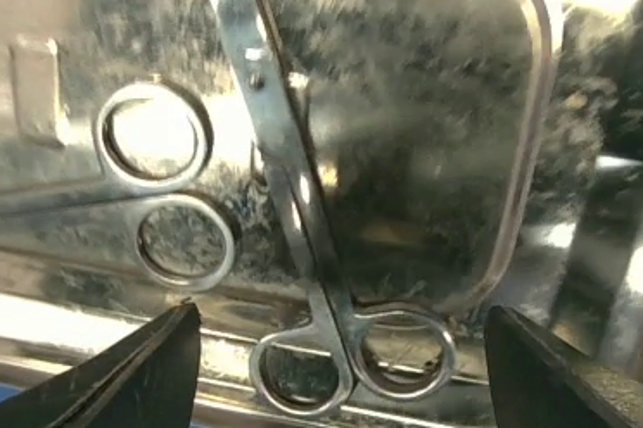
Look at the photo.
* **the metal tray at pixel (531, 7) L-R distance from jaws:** right 3.8 centimeters
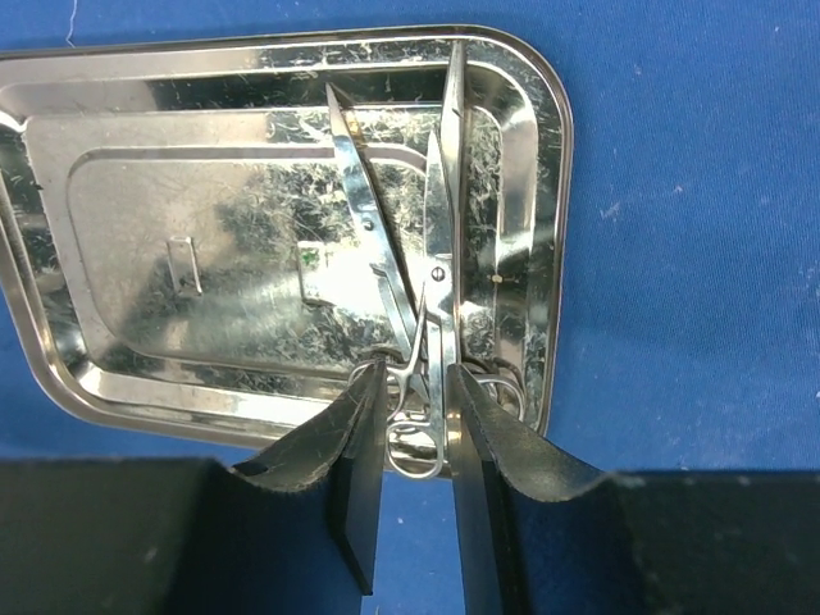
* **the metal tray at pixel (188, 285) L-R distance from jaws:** left 9.8 centimeters
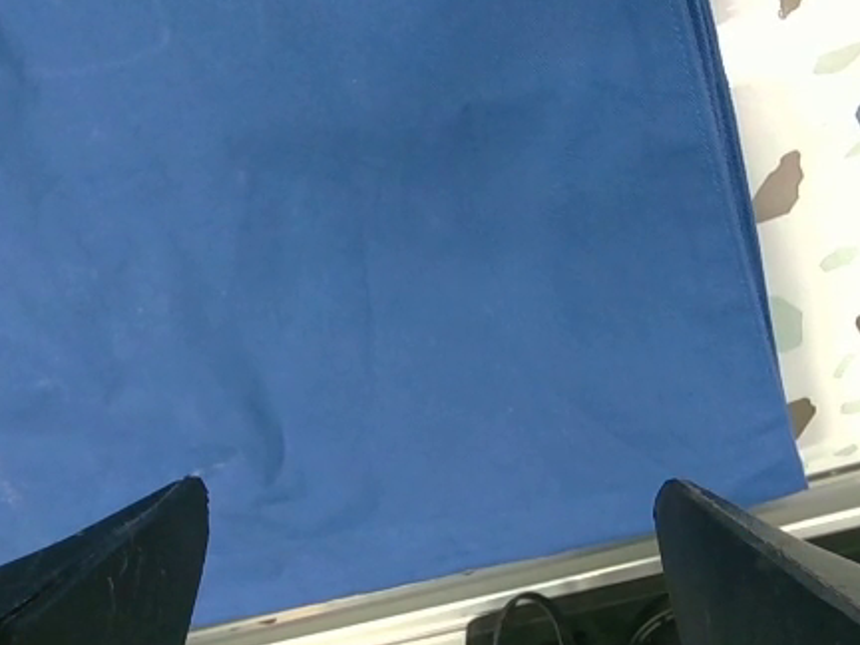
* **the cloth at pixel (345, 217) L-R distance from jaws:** left 2.7 centimeters
